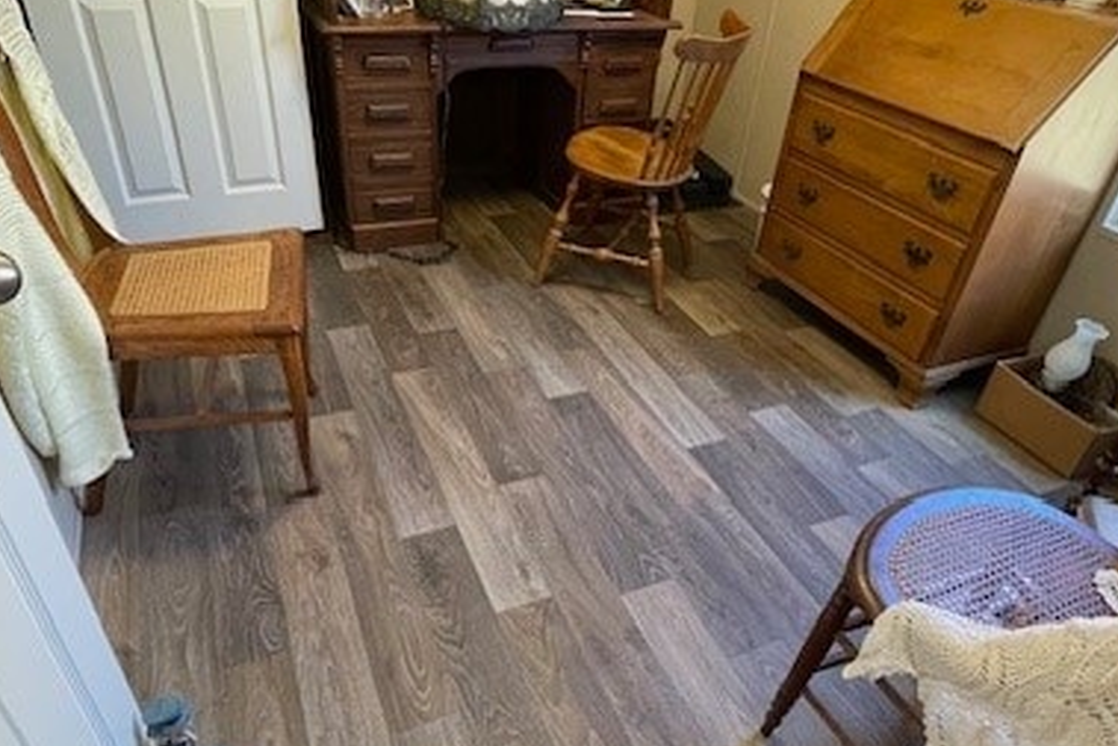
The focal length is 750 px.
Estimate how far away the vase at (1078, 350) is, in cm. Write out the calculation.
Edge pixels: (1104, 325), (1043, 387)
Physical size ≈ 23.3 cm
Size in pixels = √((1104 - 1043)² + (387 - 325)²) = 87 px
Distance = focal length · physical size / size in pixels = 750 · 23.3 / 87 = 200.9 cm
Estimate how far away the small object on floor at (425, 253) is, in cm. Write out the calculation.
Edge pixels: (389, 256), (455, 247)
Physical size ≈ 24.9 cm
Size in pixels = √((455 - 389)² + (256 - 247)²) = 67 px
Distance = focal length · physical size / size in pixels = 750 · 24.9 / 67 = 278.7 cm
